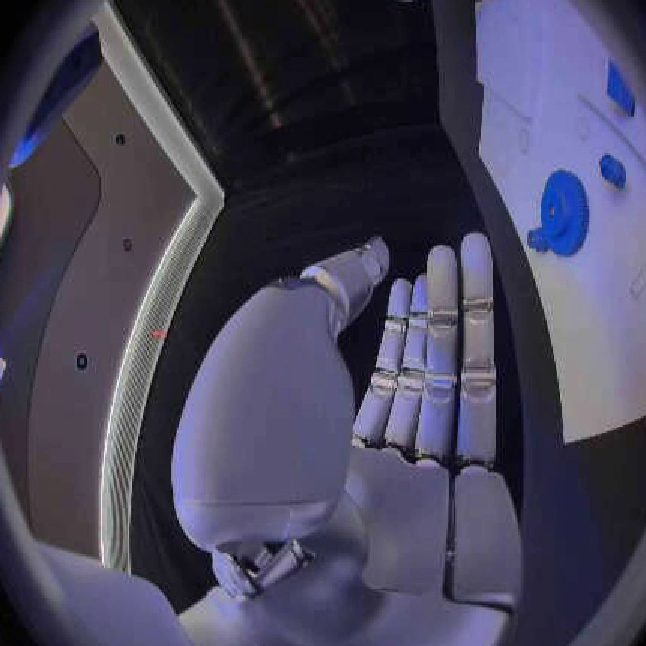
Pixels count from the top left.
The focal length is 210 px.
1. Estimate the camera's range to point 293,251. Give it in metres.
0.97 m
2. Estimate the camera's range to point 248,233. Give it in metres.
1.24 m
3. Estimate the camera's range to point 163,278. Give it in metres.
1.26 m
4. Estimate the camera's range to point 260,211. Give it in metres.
1.27 m
